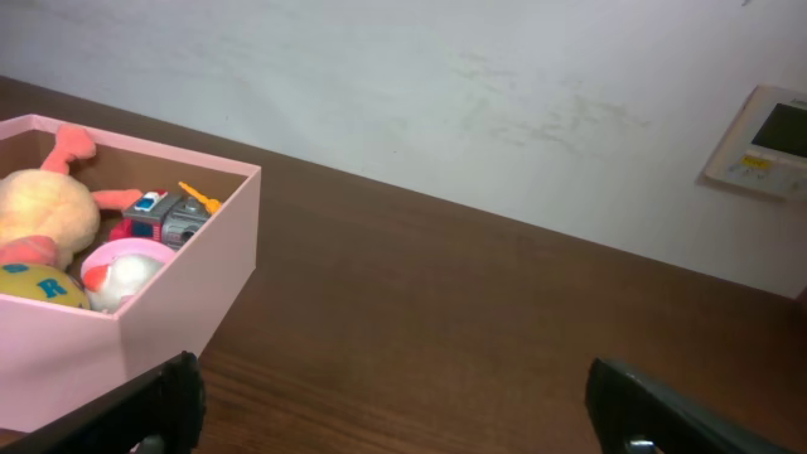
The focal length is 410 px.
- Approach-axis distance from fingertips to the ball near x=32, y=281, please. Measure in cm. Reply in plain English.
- The ball near x=32, y=281 is 11.1 cm ahead.
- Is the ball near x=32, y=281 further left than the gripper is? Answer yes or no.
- Yes.
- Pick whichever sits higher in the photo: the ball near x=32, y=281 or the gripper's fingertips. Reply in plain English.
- The ball near x=32, y=281 is higher in the photo.
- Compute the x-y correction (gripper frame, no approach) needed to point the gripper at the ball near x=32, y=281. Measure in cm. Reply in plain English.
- You'd move 19.7 cm left and 4.6 cm down.
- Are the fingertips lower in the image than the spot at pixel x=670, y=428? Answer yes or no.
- No.
